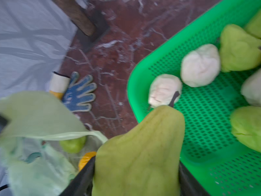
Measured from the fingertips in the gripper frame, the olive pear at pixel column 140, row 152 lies 0.2in to the right, 0.8in up and 0.3in back.
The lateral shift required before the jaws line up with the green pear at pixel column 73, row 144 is 7.1in to the left.
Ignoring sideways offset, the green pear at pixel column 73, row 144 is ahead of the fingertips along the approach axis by 6.7in.
